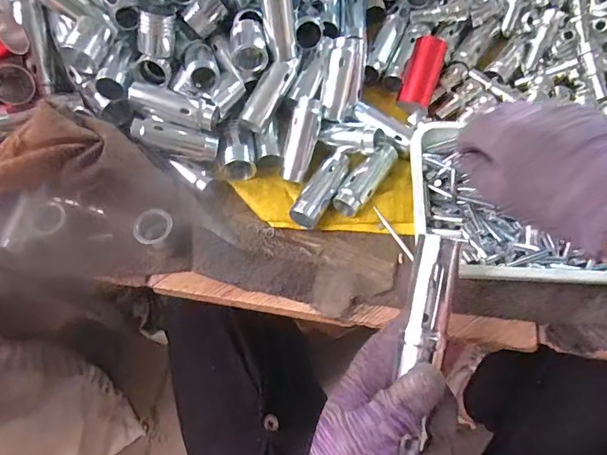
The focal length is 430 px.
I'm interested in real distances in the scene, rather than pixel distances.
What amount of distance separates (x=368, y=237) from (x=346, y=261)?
0.094ft

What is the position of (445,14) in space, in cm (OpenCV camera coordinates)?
(13.6, -20.4, 41.8)

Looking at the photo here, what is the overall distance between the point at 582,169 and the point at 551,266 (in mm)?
89

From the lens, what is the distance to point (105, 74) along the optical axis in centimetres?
34.4

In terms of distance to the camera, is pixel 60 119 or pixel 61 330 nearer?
pixel 60 119

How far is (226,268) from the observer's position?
1.123 ft

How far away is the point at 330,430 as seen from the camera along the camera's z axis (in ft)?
0.803

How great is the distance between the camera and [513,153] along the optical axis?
0.262 meters

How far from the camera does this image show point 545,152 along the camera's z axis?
0.251 meters

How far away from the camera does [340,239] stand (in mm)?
358

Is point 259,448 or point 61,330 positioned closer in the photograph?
point 259,448

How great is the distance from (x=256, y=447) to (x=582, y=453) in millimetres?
360

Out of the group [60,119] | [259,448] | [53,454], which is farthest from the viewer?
[53,454]

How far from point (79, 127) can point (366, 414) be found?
28.5 cm

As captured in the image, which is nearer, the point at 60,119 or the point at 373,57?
the point at 60,119

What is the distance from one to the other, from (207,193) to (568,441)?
1.564 feet

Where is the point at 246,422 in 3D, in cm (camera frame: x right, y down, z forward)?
(-5.3, 17.8, 39.7)

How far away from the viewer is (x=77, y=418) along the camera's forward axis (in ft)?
2.401

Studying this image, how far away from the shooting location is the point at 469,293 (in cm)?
33.3

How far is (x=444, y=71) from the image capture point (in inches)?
16.07

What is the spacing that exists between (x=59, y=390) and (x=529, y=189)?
2.572 feet

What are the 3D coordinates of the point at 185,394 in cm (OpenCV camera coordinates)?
(-11.8, 16.6, 43.2)

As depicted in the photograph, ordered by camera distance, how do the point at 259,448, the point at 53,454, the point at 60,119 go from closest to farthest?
1. the point at 60,119
2. the point at 259,448
3. the point at 53,454
